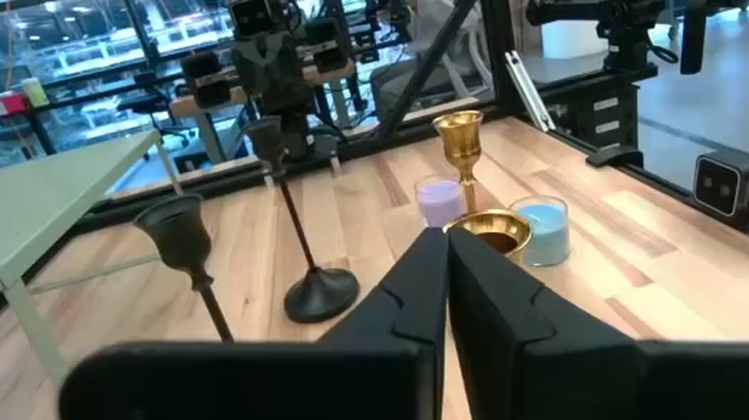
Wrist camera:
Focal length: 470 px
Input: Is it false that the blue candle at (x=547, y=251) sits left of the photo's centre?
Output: Yes
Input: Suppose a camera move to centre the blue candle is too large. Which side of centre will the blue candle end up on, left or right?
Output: Left
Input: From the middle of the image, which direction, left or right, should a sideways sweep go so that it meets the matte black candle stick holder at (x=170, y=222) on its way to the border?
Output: Left
